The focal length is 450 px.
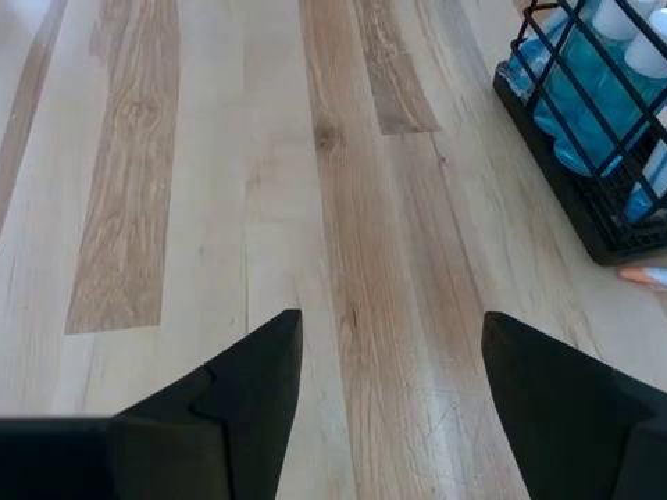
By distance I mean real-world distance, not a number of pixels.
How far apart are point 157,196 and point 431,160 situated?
0.167 meters

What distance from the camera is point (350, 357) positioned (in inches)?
8.67

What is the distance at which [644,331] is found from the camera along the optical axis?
0.227m

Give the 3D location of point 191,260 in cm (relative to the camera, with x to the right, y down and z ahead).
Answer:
(-7.7, 0.6, 24.6)

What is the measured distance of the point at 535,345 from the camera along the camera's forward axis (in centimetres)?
8.2

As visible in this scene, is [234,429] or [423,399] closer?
[234,429]

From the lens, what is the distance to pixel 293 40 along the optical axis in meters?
0.336

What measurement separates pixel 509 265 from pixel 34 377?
0.245m

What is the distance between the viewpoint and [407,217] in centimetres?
26.1

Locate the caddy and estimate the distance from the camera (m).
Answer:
[607,215], 0.243 m

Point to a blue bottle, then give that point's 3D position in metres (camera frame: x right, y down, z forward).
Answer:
[596,96], at (0.136, -0.079, 0.226)

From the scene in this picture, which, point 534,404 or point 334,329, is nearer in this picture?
point 534,404

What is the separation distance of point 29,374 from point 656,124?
0.307 metres

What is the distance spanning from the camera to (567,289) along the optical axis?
23.9 centimetres

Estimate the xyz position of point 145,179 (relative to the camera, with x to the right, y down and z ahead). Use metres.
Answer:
(-0.112, -0.042, 0.272)

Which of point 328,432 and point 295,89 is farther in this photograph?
point 295,89

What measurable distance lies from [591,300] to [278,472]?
21.1cm

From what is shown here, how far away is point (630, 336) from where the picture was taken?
0.225m

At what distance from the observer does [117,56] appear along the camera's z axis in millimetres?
325
